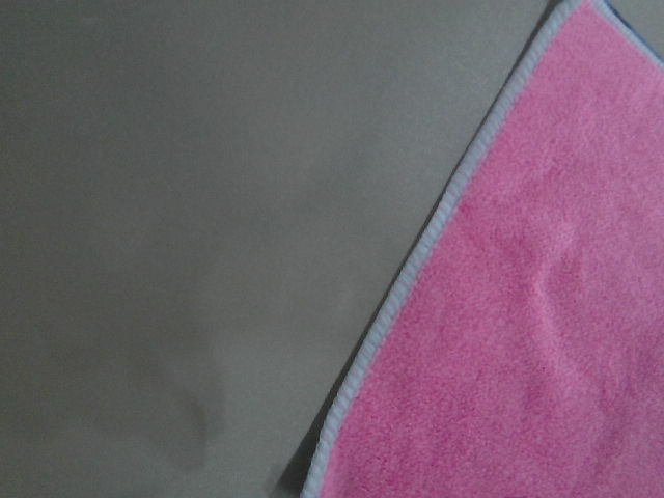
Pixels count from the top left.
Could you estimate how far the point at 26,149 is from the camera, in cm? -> Looks like 15.6 cm.
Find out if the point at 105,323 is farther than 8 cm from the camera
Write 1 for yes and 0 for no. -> 1
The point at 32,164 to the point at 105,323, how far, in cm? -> Roughly 5.7 cm in a straight line.
